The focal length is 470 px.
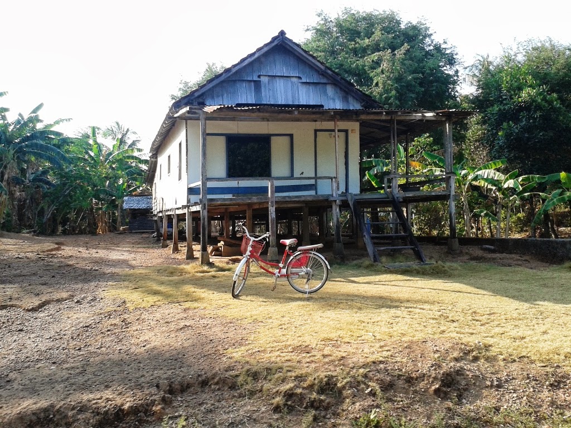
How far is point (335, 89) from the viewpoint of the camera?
14.8 meters

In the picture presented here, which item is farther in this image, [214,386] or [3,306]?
[3,306]

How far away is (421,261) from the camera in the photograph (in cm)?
1041

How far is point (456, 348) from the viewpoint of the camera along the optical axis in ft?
14.9

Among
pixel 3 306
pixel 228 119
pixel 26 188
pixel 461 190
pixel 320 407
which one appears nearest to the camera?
pixel 320 407

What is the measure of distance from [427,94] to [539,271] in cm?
1319

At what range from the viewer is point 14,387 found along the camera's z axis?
155 inches

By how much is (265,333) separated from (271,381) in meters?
1.10

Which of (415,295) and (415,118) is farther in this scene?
(415,118)

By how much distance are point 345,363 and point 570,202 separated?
53.0 feet

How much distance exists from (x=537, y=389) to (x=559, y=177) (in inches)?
551

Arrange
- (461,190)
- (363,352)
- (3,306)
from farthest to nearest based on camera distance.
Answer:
(461,190)
(3,306)
(363,352)

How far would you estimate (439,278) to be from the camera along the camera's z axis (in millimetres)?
9016

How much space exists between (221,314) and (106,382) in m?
2.11

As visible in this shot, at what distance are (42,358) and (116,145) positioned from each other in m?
31.6

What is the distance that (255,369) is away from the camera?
4.02 metres

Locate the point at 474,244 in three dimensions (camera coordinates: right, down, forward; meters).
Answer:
(5.41, 0.89, 13.48)

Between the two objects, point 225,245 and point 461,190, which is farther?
point 461,190

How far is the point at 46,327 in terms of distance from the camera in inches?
227

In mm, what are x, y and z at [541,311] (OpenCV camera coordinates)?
(3263, 1239, 5996)

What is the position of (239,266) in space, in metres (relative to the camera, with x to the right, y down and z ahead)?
(-0.67, 0.75, 6.82)

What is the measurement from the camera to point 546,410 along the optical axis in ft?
12.2

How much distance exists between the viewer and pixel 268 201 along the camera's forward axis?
11.9 metres
